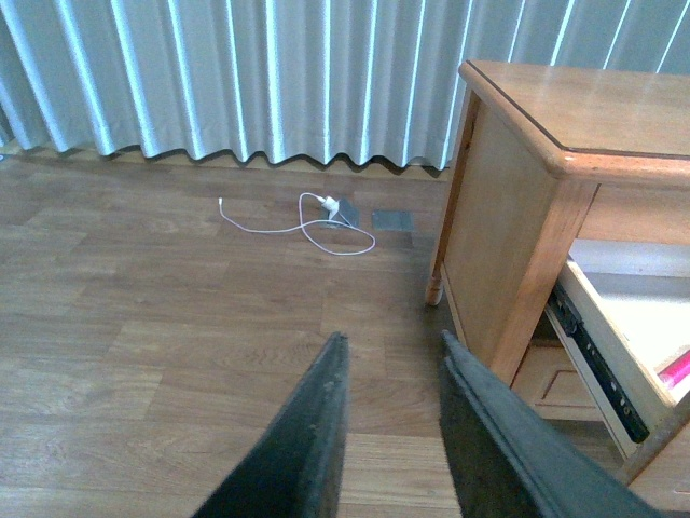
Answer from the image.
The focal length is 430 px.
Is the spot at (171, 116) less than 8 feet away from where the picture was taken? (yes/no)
Yes
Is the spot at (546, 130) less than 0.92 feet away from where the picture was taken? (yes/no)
No
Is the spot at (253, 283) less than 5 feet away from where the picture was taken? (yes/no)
Yes
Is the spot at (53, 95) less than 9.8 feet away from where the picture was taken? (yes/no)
Yes
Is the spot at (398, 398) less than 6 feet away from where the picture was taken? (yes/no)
Yes
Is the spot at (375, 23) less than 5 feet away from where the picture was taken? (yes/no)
Yes
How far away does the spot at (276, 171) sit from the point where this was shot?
Roughly 5.1 feet
